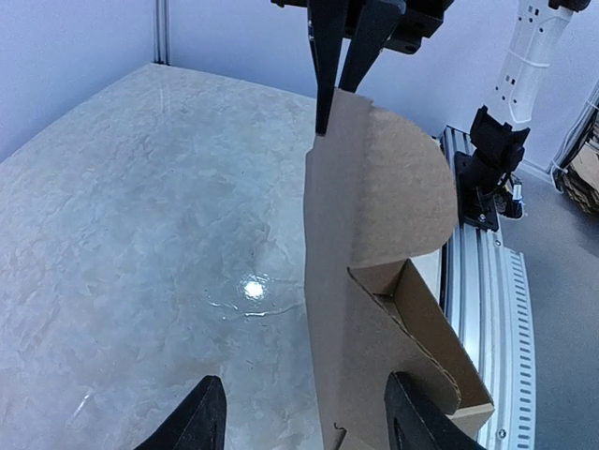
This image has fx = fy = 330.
[INFO] distance from camera to the surface at column 155, row 380 (centimetres): 25.4
[INFO] the surface at column 493, row 428 distance from viewpoint (centimetres): 25.3
[INFO] depth to the surface at column 540, row 327 (centimetres): 34.3
